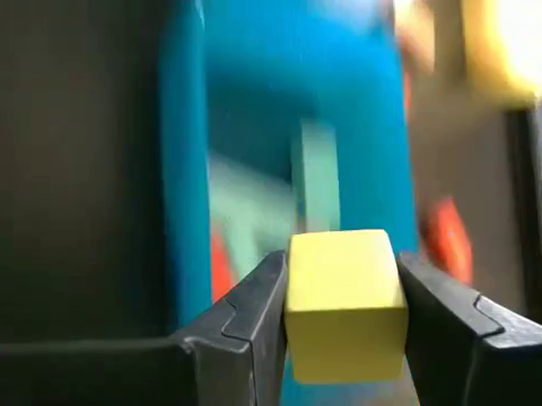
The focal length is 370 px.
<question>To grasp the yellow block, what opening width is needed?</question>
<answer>Approx. 27 millimeters.</answer>
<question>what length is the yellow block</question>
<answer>Approx. 40 millimeters.</answer>
